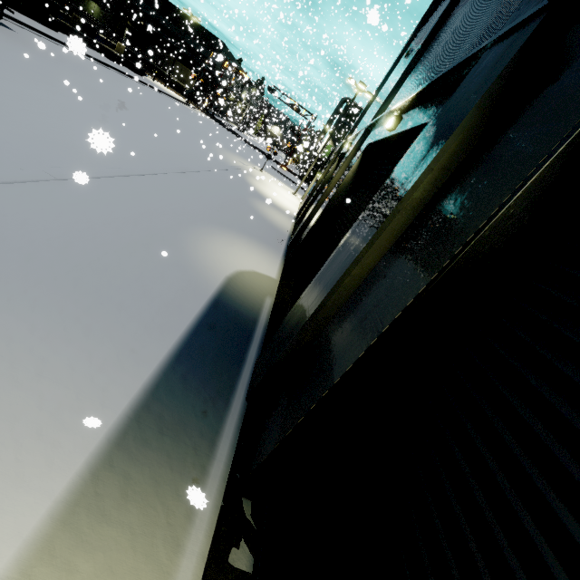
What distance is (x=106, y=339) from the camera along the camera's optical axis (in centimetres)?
350

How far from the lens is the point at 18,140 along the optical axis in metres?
6.67

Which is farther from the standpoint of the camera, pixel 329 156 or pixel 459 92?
pixel 329 156

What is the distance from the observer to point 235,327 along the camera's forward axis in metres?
5.18

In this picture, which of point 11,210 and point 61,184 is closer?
point 11,210

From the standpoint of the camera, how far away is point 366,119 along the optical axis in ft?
45.2

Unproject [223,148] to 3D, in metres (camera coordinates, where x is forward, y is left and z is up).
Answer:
(27.16, 6.24, 13.28)

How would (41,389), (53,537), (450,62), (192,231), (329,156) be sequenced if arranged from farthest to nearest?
1. (329,156)
2. (192,231)
3. (450,62)
4. (41,389)
5. (53,537)

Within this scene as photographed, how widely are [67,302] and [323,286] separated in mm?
3189

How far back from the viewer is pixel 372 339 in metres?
2.31

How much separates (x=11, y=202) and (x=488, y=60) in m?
6.50

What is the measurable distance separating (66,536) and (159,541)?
653 millimetres

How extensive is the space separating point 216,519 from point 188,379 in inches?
61.6

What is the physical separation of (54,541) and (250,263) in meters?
6.49

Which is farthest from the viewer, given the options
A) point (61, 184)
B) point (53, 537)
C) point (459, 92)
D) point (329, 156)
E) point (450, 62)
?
point (329, 156)

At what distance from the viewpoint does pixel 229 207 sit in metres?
11.3

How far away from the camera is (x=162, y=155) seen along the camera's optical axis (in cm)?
1284

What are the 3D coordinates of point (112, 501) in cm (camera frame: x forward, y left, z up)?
(235, 144, -171)

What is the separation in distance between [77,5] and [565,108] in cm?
4261

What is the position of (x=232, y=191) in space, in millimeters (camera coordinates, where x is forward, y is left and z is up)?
(13695, 2718, 4644)

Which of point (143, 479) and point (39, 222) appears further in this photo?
point (39, 222)

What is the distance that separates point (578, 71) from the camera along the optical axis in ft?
6.13

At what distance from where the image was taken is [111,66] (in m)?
26.3
